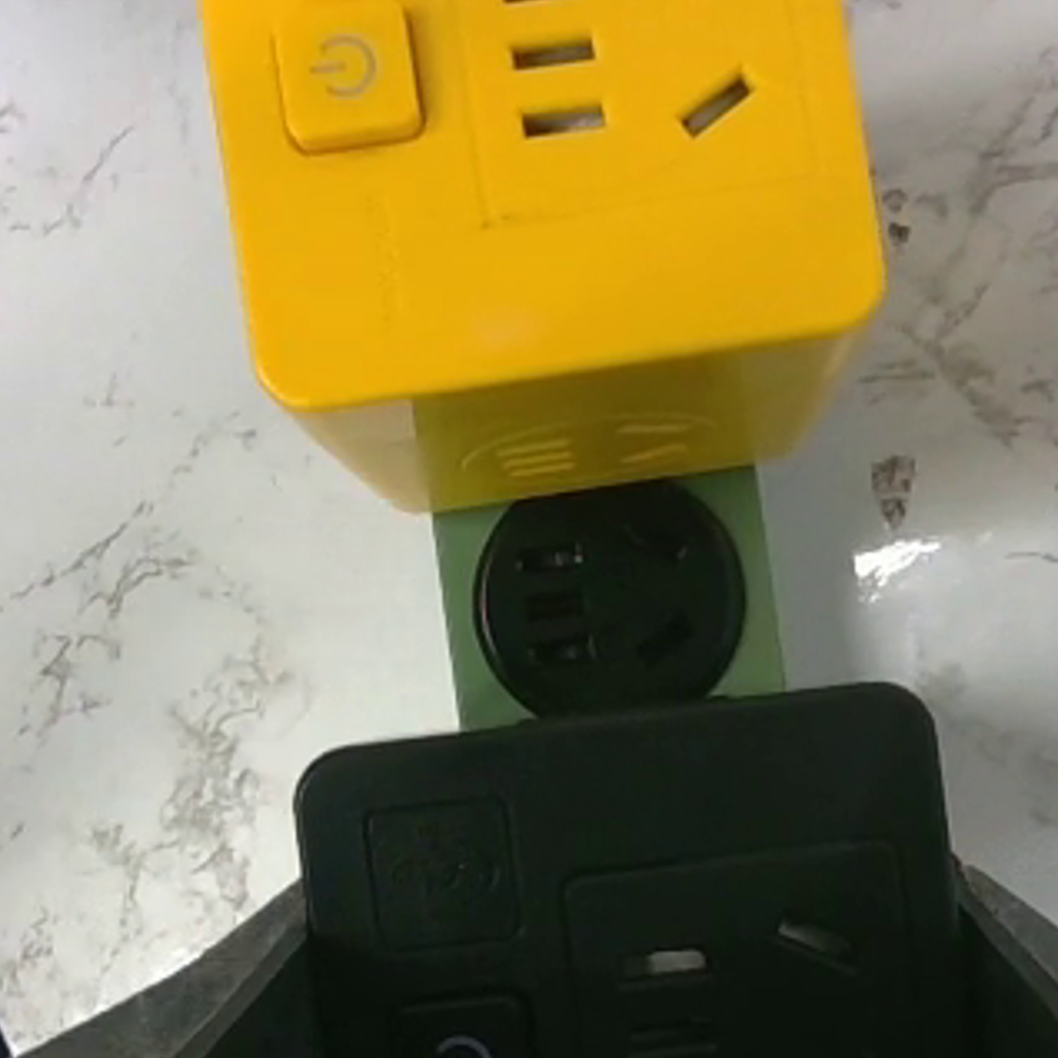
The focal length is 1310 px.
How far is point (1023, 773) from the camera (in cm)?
19.3
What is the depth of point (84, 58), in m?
0.253
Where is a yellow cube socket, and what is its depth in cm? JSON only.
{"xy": [543, 154], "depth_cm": 11.1}
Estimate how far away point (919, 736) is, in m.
0.117
